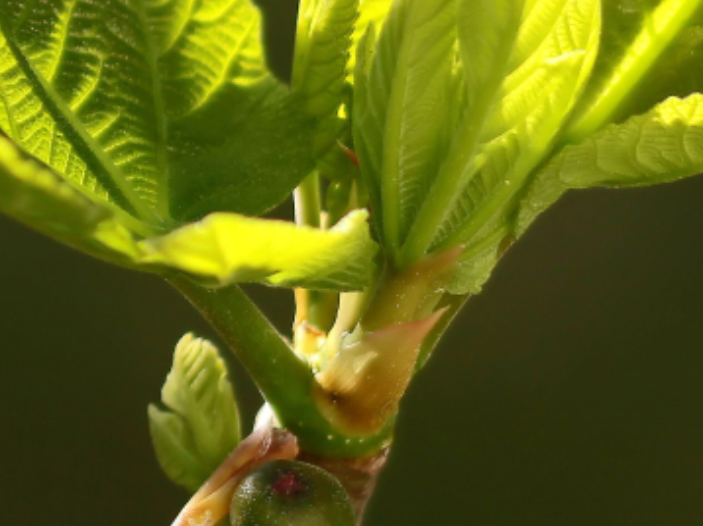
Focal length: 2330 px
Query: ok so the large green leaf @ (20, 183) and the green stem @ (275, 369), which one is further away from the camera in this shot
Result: The green stem.
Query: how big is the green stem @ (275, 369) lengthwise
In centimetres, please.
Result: ~1.9 cm.
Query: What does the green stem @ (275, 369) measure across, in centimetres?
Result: ~0.4 cm.
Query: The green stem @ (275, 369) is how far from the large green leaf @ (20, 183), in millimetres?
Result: ~32 mm.
